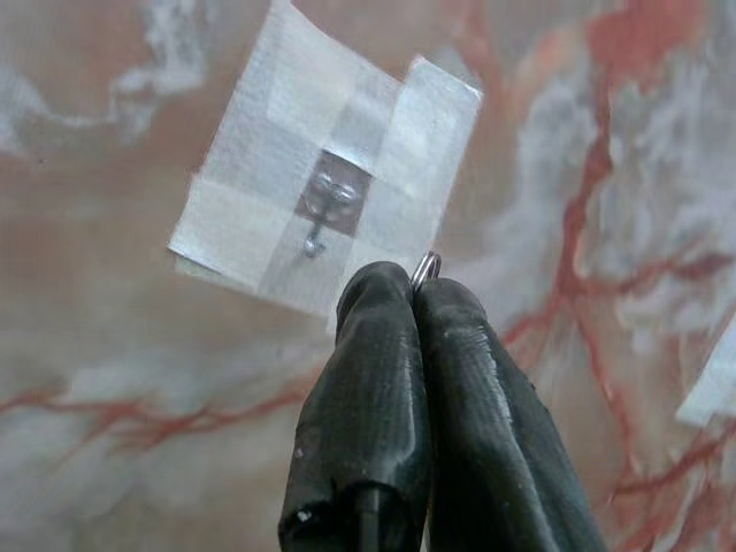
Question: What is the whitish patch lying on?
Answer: A marbled surface with red veins

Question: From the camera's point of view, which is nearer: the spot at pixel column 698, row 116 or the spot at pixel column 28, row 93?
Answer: The spot at pixel column 28, row 93.

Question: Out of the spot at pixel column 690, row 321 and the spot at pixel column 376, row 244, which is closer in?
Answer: The spot at pixel column 376, row 244.

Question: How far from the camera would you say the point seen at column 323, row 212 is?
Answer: About 0.179 metres.

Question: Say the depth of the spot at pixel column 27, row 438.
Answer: About 0.169 metres.

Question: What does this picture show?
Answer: Two black gripper fingers pinch a small shiny metal piece above a marbled surface with red veins, near a whitish patch with a small clear and silvery item in its middle.

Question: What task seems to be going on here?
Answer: The gripper seems to be handling a small metal piece, though the goal isn't clear.

